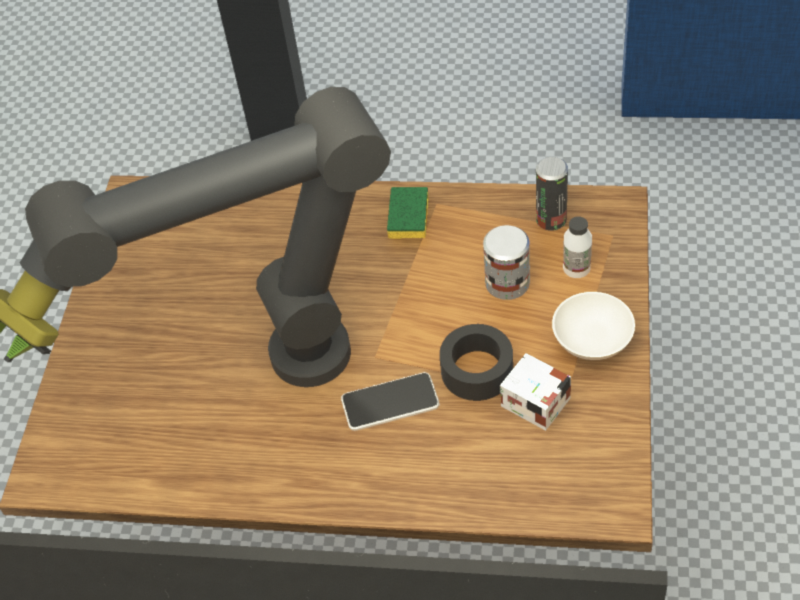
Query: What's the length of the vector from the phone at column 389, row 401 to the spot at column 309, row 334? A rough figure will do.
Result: Roughly 17 cm
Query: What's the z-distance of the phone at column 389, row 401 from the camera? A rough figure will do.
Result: Roughly 201 cm
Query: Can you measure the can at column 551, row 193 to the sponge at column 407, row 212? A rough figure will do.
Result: Roughly 26 cm
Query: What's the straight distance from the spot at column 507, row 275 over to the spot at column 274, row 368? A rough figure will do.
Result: Roughly 40 cm
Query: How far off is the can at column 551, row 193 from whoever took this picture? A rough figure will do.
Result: Roughly 213 cm
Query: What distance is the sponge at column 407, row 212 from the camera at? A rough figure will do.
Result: Roughly 223 cm
